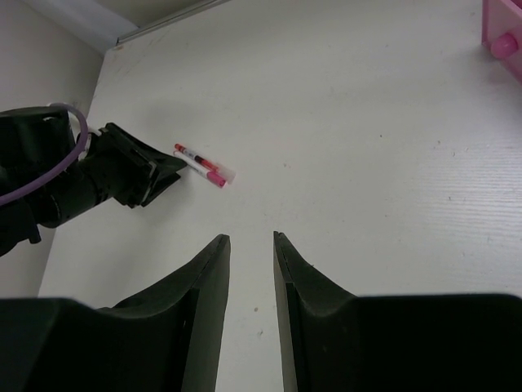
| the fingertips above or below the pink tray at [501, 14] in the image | below |
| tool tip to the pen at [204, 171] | 34.3 centimetres |
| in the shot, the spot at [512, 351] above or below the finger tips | below |
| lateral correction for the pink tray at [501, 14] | right by 20.1 centimetres |
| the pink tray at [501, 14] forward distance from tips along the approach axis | 20.1 centimetres |
